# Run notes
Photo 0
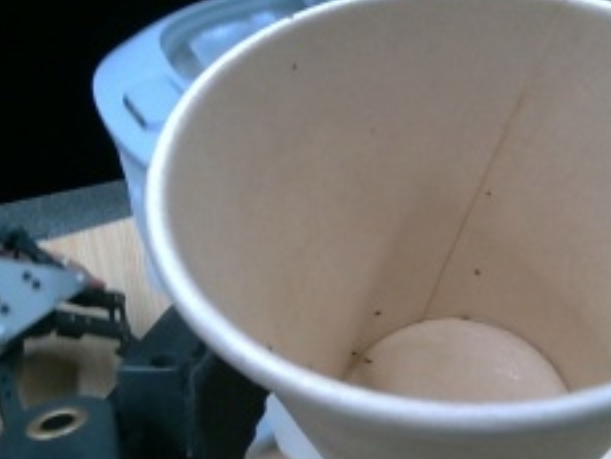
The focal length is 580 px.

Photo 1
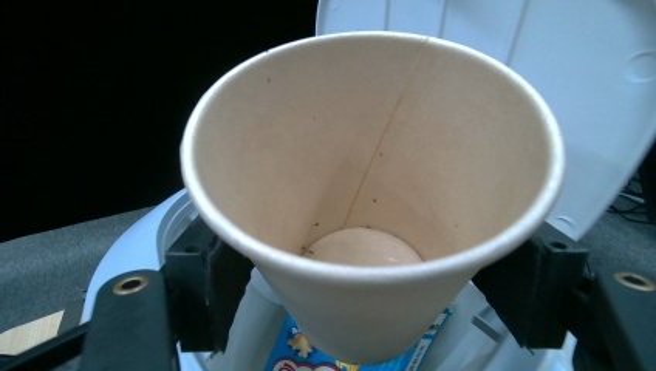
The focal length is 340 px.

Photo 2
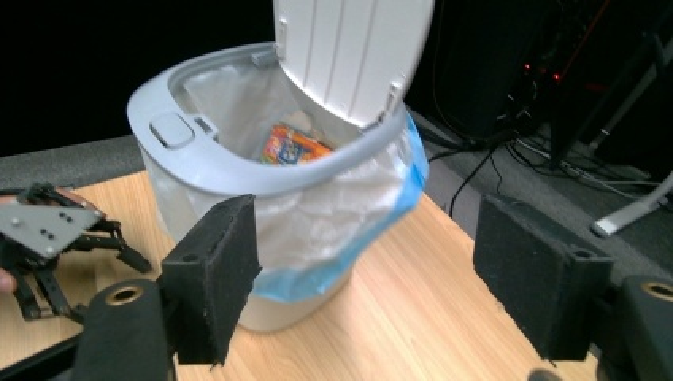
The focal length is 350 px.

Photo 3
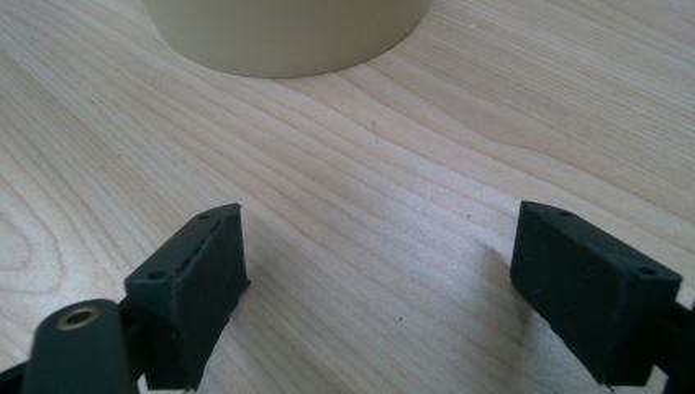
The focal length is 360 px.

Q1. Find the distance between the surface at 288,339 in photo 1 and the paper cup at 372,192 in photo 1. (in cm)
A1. The distance of the surface at 288,339 in photo 1 from the paper cup at 372,192 in photo 1 is about 23.6 cm.

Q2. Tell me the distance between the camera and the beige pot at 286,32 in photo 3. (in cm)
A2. The range from the camera to the beige pot at 286,32 in photo 3 is 12.4 cm.

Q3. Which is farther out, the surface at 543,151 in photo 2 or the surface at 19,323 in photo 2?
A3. Of the surface at 543,151 in photo 2 and the surface at 19,323 in photo 2, the one farther from the camera is the surface at 543,151 in photo 2.

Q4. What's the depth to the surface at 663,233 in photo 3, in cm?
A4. From where the picture was taken, the surface at 663,233 in photo 3 is about 10.8 cm away.

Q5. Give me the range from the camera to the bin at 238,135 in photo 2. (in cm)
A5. The bin at 238,135 in photo 2 sits 35.8 cm from the camera.

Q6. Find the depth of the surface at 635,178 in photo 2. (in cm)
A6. The surface at 635,178 in photo 2 has a depth from the camera of 177.2 cm.

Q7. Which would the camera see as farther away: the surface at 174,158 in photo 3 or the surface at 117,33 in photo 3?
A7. Of the two, the surface at 174,158 in photo 3 and the surface at 117,33 in photo 3, the farther is the surface at 117,33 in photo 3.

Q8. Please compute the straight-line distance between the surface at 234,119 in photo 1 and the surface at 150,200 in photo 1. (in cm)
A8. distance from the surface at 234,119 in photo 1 to the surface at 150,200 in photo 1 is roughly 151.8 cm

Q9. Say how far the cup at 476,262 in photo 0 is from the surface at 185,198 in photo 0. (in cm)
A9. The straight-line distance between the cup at 476,262 in photo 0 and the surface at 185,198 in photo 0 is 8.2 cm.

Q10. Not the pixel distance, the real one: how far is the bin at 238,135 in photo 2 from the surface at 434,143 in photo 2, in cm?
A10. The Euclidean distance from the bin at 238,135 in photo 2 to the surface at 434,143 in photo 2 measures 159.4 cm.

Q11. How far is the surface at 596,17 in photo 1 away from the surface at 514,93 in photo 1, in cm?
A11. The surface at 596,17 in photo 1 and the surface at 514,93 in photo 1 are 5.8 cm apart.

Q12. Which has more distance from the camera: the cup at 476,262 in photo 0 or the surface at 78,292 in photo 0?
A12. Of the surface at 78,292 in photo 0 and the cup at 476,262 in photo 0, the one with the larger depth is the surface at 78,292 in photo 0.

